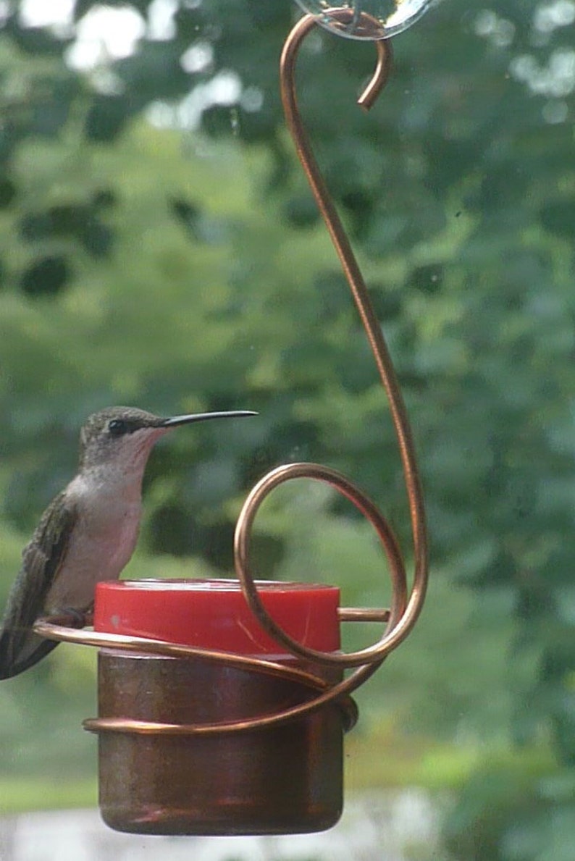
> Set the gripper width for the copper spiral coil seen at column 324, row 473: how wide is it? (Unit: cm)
8 cm.
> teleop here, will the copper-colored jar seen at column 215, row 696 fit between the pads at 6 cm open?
Yes.
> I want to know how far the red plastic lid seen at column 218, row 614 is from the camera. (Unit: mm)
374 mm.
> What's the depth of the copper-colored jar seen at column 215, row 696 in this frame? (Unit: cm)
38 cm.
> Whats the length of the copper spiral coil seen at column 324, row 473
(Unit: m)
0.15 m.
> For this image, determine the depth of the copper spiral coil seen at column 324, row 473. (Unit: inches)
15 in.
